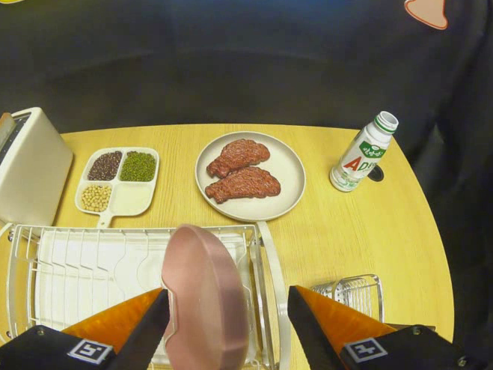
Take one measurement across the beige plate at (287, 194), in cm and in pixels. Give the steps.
True size ≈ 20.2 cm
Edge pixels: (195, 176), (305, 176)
Apparent size = 305 - 195 = 110 px
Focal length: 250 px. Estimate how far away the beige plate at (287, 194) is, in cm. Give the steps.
Distance = focal length × true size / apparent size = 250 × 20.2 / 110 = 45.9 cm
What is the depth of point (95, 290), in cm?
30.9
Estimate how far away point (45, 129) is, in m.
0.33
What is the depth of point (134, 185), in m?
0.41
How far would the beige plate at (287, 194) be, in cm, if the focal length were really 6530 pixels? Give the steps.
Distance = focal length × true size / apparent size = 6530 × 20.2 / 110 = 1199.1 cm
